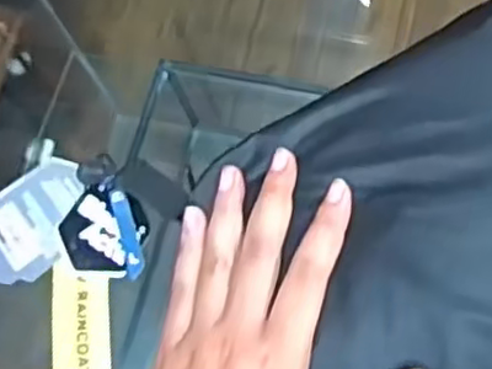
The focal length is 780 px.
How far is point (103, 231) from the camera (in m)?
0.47
